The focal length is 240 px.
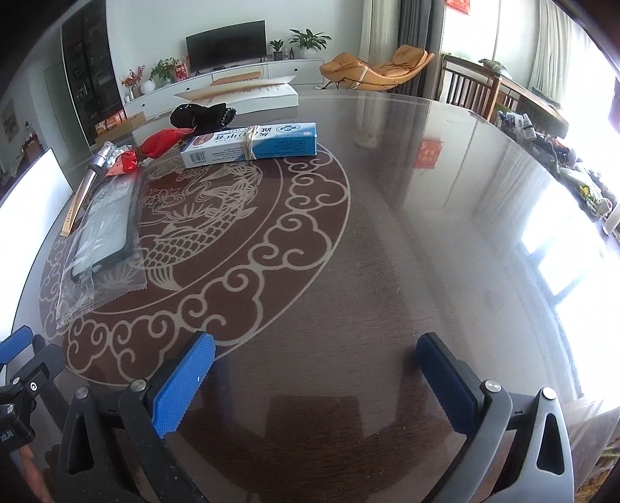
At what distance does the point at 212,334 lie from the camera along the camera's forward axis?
11.6cm

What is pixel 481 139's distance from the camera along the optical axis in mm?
303

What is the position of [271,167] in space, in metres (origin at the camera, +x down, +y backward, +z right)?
(-0.092, -0.207, -0.040)

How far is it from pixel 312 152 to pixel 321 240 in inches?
4.35

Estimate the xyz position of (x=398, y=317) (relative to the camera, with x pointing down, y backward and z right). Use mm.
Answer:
(28, -122, 46)

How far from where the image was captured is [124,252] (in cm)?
14.1

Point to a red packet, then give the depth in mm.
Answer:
(155, 148), 199 mm

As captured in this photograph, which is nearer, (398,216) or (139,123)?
(398,216)

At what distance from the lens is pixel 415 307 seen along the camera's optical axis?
0.412ft

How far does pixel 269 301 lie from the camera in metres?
0.13

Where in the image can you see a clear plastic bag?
(104, 231)

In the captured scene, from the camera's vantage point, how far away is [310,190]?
0.18 m

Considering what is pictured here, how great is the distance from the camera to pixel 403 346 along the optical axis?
4.43 inches

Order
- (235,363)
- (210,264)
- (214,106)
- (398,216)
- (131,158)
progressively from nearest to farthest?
1. (235,363)
2. (210,264)
3. (398,216)
4. (131,158)
5. (214,106)

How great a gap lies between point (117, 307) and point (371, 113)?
0.40 meters

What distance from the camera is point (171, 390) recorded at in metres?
0.07

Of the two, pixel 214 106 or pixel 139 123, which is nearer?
pixel 214 106

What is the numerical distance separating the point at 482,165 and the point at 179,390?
0.37 metres

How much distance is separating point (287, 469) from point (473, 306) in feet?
0.45

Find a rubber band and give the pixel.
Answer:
(249,144)
